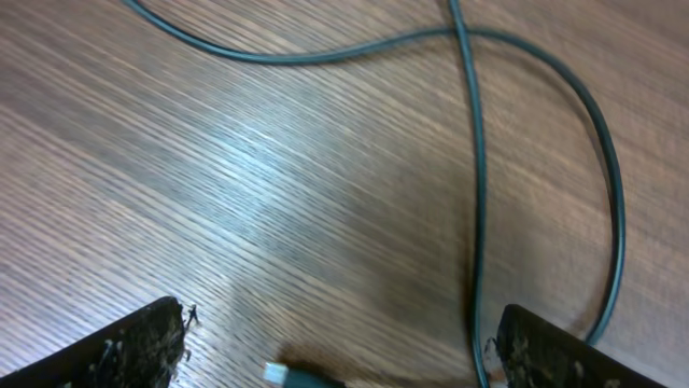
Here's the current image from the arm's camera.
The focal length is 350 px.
Along the viewing direction, how far away is the spot at (x=329, y=222), in inches? Answer in a sentence.
Answer:
The spot at (x=329, y=222) appears at a camera distance of 5.3 inches.
Depth order question: does the spot at (x=526, y=326) come after the spot at (x=599, y=189) going away from the camera? Reply YES or NO.
Answer:
NO.
Depth estimate for the spot at (x=423, y=143), please. (Unit: inches) Answer in a sentence.
Answer:
The camera is separated from the spot at (x=423, y=143) by 5.3 inches.
What's the z-distance of the spot at (x=172, y=205) from the camera, in inches? Answer in a sentence.
Answer:
The spot at (x=172, y=205) has a depth from the camera of 5.2 inches.
What's the distance from my viewpoint to the spot at (x=236, y=127), in inches? Answer in a sentence.
Answer:
From where the picture was taken, the spot at (x=236, y=127) is about 5.3 inches away.
From the camera, how far is the spot at (x=406, y=55), in inches? Answer in a sentence.
Answer:
The picture puts the spot at (x=406, y=55) at a depth of 5.4 inches.
Estimate, in the real 3D scene, the distance from the spot at (x=236, y=127) to the spot at (x=406, y=55). (Unit: inches) Answer in a sentence.
Answer:
The spot at (x=236, y=127) and the spot at (x=406, y=55) are 2.8 inches apart.
